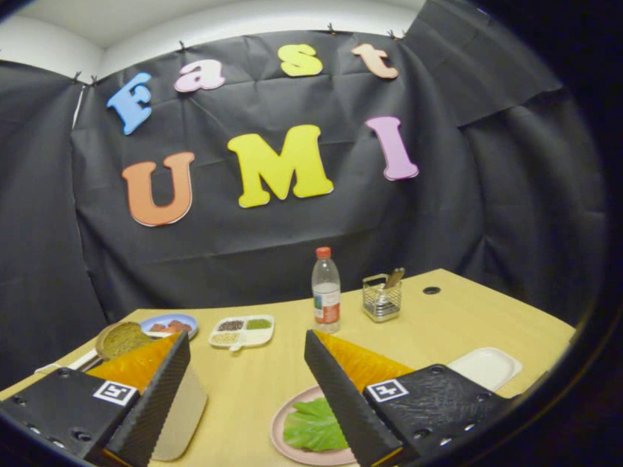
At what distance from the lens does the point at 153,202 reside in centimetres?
76.9

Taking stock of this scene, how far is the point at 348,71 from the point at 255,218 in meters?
0.898

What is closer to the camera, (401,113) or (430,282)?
(430,282)

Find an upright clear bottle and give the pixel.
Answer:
(325, 290)

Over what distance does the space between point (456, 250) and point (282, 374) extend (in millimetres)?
971

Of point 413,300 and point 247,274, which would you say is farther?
point 247,274

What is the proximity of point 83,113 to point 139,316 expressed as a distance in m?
1.137

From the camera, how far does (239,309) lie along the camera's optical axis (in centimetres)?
74.7

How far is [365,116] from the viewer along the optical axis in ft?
2.932

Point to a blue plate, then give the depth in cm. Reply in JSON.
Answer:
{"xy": [180, 318], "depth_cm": 60.6}

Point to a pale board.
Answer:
(188, 416)

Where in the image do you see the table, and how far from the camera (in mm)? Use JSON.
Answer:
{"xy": [440, 312], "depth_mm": 516}

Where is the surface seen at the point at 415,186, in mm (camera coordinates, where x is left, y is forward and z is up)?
(-454, 941, 220)

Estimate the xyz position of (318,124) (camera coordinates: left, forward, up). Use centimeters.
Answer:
(-5.3, 87.6, 49.7)

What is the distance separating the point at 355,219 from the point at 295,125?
0.479 meters

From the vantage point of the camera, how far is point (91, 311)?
1.975 feet

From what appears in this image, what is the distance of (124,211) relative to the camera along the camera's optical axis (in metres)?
0.729

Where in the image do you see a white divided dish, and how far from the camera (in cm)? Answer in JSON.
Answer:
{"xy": [242, 337], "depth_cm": 51.7}

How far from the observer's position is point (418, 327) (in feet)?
1.563

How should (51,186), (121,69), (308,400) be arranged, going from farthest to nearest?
(121,69)
(51,186)
(308,400)

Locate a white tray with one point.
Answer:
(485, 366)

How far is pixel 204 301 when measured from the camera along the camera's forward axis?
83.5 cm

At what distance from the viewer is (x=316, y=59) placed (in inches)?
33.01
